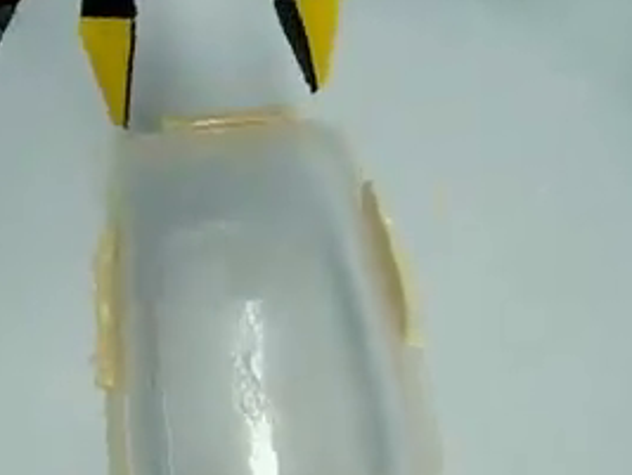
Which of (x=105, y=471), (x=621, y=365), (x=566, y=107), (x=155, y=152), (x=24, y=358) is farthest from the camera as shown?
(x=566, y=107)

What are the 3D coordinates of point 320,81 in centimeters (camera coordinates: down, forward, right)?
(-7.2, 22.2, 0.3)

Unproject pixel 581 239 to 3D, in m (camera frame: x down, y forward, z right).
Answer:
(0.000, 0.304, 0.180)

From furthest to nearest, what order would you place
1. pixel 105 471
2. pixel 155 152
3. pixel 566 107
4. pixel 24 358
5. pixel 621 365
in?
pixel 566 107, pixel 155 152, pixel 621 365, pixel 24 358, pixel 105 471

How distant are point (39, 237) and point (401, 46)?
318 millimetres

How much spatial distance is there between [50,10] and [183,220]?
0.305 metres

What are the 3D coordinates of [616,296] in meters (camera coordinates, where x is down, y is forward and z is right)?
(0.036, 0.282, 0.198)

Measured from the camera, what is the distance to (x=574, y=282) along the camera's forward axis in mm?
284

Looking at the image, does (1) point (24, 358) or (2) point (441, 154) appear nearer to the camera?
(1) point (24, 358)

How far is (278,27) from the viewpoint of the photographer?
39.6cm

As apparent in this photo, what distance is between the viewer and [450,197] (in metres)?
0.309

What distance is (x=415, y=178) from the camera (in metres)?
0.314

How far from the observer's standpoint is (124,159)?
11.80 inches

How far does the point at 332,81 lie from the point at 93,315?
23.6 cm

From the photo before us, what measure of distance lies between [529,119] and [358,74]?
0.461ft

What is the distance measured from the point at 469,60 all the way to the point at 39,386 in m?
0.401

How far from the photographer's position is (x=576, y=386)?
0.246 metres

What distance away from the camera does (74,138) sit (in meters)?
0.307

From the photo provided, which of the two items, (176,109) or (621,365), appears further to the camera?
(176,109)

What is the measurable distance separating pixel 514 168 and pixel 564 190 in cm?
4.1

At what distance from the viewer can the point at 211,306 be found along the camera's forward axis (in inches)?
9.89

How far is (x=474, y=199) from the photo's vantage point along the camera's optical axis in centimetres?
31.0
